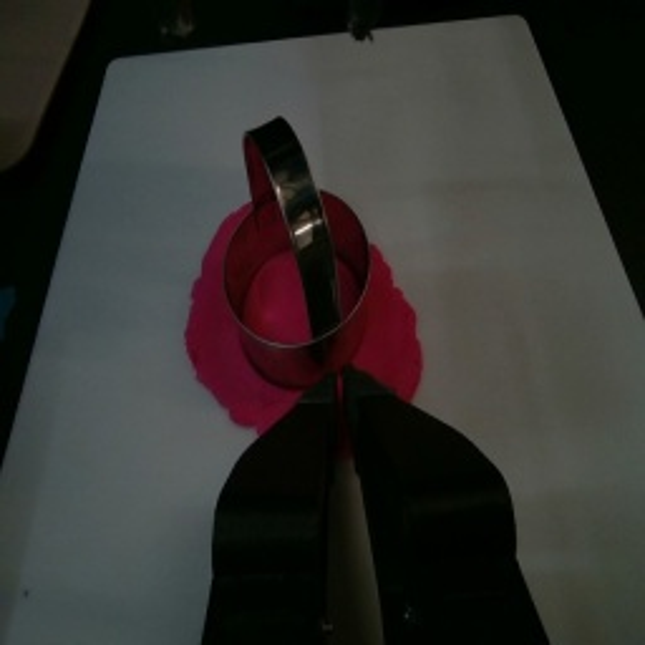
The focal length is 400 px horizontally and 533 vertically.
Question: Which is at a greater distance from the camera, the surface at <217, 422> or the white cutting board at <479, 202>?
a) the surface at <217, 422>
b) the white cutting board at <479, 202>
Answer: b

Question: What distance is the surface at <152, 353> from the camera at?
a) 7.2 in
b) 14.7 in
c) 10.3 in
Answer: a

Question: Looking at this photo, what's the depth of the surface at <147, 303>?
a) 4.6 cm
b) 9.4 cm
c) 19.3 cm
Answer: c

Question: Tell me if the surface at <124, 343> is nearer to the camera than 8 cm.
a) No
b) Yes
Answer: a

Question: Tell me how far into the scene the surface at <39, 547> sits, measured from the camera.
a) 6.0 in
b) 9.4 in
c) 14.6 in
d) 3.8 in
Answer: a

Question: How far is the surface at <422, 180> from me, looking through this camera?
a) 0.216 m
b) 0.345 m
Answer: a

